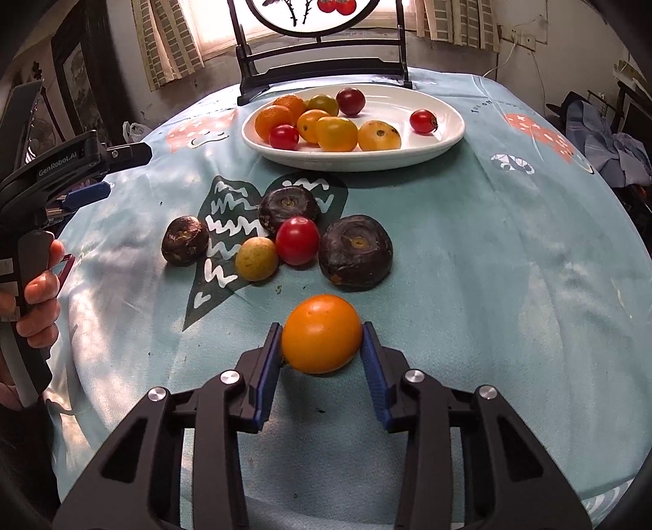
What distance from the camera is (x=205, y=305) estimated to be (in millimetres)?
151

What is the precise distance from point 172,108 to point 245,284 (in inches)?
60.21

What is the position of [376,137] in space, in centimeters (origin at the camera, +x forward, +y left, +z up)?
(18.4, -4.4, 10.6)

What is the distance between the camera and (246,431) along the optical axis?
0.061 m

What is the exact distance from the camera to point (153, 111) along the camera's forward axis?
1052mm

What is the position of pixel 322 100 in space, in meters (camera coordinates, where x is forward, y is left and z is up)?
(0.254, 0.001, 0.199)

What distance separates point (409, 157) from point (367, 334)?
0.466 ft

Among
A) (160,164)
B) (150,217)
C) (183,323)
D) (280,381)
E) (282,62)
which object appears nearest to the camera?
(280,381)

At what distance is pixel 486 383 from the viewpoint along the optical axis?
0.096 meters

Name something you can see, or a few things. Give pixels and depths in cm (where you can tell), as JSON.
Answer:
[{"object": "small yellow fruit", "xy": [256, 259], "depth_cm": 14.6}, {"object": "black picture stand", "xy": [321, 71], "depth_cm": 41.5}, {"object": "white plate", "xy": [443, 135]}, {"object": "red tomato", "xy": [297, 241], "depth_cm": 14.5}]

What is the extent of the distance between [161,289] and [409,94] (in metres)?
0.381

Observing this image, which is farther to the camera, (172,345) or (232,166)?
(232,166)

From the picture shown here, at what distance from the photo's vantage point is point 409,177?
0.656 feet

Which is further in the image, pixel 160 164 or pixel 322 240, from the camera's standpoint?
pixel 160 164

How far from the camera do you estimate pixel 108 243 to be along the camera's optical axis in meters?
0.221

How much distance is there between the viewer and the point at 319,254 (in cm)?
14.4

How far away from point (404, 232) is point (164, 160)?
37.3 centimetres

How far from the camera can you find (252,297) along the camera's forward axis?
0.497 feet
